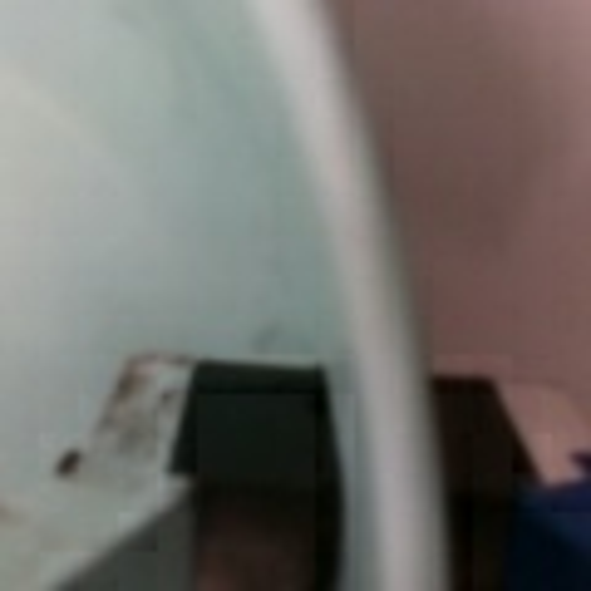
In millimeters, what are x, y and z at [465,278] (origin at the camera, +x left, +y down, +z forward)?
(-18, -5, 95)

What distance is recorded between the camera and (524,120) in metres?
0.09

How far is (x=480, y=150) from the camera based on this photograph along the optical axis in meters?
0.09

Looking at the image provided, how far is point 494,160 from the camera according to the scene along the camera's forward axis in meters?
0.09

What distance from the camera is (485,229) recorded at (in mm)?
94

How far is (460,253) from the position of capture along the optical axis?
0.09 meters

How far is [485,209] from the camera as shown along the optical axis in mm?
94

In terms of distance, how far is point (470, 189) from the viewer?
3.70 inches

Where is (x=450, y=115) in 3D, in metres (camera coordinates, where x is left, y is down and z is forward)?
(-0.016, -0.025, 0.093)

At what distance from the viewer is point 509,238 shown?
94mm

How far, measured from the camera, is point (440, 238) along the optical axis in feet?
0.31
